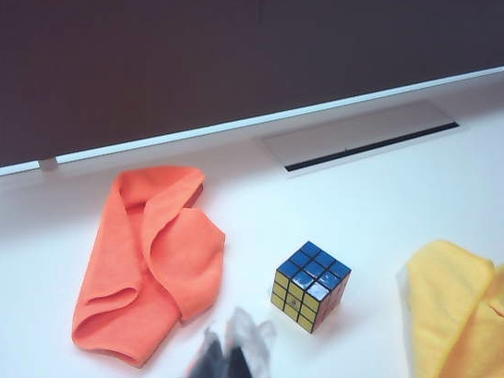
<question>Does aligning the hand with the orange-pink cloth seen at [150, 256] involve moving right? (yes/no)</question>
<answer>No.</answer>
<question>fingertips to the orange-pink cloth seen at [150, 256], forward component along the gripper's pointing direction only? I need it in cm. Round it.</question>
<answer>About 29 cm.</answer>
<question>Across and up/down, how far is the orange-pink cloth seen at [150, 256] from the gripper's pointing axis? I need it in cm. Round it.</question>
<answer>Left: 11 cm, down: 20 cm.</answer>
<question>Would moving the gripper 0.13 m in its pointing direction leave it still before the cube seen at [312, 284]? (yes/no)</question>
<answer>Yes.</answer>
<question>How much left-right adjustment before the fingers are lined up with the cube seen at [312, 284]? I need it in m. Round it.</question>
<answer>Right: 0.05 m.</answer>
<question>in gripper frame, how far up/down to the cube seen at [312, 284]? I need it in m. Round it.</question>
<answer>Down: 0.20 m.</answer>
